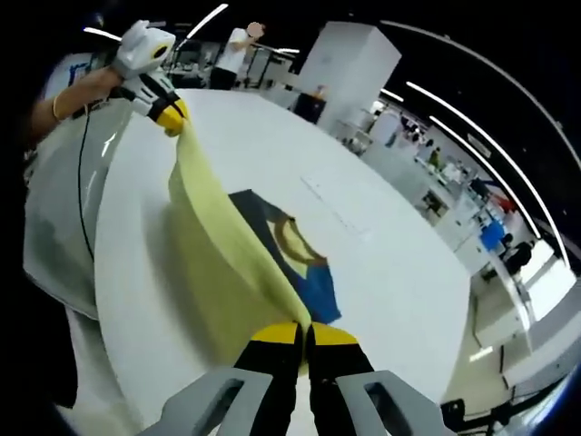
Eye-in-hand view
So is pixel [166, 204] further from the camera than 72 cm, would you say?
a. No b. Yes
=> a.
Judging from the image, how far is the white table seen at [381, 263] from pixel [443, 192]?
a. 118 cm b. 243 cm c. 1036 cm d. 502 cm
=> b.
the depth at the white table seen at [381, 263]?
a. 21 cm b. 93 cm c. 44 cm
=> c.
